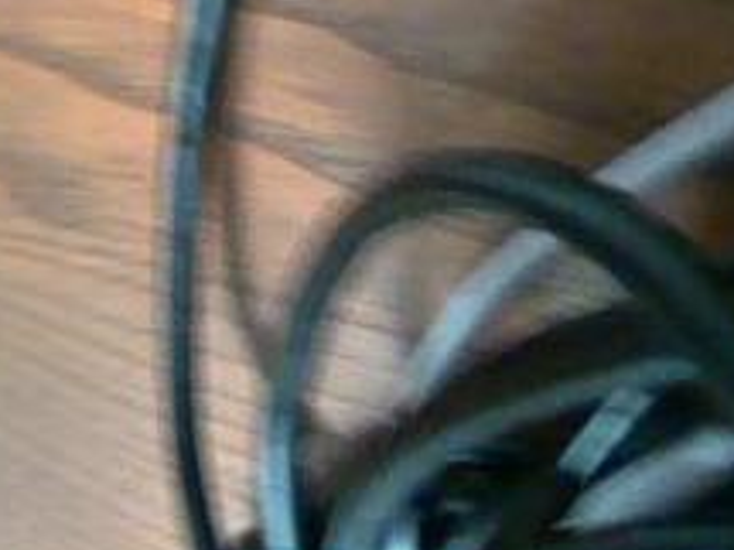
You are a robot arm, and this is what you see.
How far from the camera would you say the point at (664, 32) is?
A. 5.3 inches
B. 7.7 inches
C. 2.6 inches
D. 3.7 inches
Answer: D
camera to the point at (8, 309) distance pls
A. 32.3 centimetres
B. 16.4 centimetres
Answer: B
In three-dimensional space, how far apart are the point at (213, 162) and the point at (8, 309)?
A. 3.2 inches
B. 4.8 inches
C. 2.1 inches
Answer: C
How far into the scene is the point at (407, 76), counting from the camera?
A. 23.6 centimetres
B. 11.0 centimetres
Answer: B
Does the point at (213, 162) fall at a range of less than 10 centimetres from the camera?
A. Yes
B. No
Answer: B
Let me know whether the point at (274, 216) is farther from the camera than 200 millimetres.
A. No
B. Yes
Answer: A
